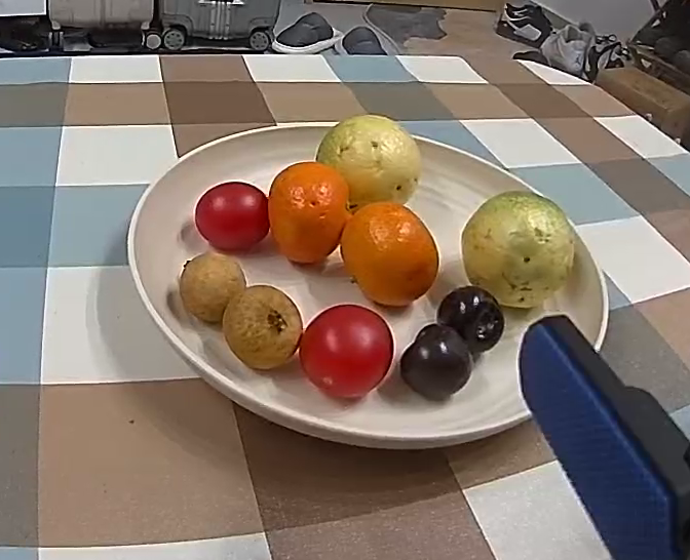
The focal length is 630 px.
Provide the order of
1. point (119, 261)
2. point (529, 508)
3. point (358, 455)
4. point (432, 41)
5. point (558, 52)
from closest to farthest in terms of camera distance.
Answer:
1. point (529, 508)
2. point (358, 455)
3. point (119, 261)
4. point (558, 52)
5. point (432, 41)

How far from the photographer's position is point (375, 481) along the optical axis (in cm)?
21.9

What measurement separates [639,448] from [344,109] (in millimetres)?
412

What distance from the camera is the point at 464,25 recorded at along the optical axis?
297.6cm

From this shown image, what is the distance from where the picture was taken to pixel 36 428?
0.680 feet

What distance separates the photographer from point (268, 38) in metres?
2.05

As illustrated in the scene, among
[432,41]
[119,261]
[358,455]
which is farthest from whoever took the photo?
[432,41]

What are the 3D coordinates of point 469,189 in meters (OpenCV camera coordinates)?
(0.066, -0.046, 0.327)

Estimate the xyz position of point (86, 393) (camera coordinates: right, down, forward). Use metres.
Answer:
(-0.096, 0.047, 0.225)

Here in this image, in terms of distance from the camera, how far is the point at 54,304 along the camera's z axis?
25.6 cm

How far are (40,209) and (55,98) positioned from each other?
13.9cm

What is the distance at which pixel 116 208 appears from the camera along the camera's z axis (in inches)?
12.47

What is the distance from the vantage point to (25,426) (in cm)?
20.6

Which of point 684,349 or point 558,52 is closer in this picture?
point 684,349

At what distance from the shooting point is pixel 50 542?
0.17 metres

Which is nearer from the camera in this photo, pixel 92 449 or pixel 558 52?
pixel 92 449

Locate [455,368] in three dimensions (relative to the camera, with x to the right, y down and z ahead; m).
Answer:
(0.038, 0.031, 0.215)

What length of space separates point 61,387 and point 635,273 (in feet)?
0.97

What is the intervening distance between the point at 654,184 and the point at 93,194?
0.38 meters

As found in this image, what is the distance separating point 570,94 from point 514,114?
0.10 m

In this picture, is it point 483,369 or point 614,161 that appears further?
point 614,161

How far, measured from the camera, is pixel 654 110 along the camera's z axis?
158.5 centimetres

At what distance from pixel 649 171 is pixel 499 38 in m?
2.71
